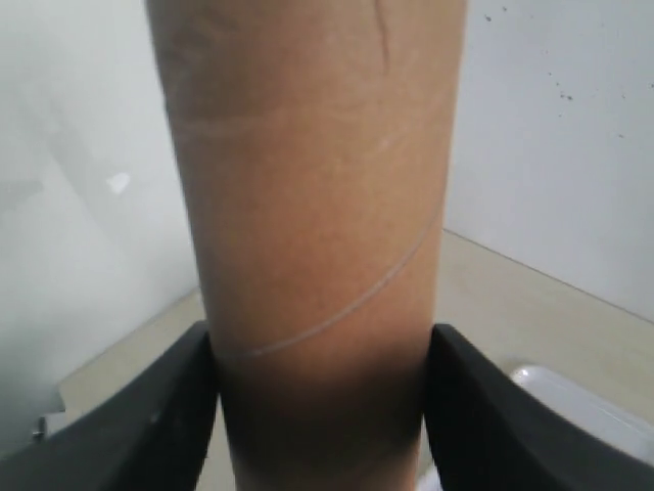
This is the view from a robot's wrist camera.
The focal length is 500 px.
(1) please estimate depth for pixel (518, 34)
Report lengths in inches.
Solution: It's 23.9 in away.
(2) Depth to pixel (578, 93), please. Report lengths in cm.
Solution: Close to 58.9 cm.
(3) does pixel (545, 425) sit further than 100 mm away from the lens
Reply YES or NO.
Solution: NO
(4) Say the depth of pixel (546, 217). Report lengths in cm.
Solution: Roughly 72.4 cm.
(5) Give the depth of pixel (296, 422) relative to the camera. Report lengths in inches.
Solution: Its depth is about 3.9 in.
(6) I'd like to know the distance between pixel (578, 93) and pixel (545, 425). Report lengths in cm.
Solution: That's roughly 60.2 cm.
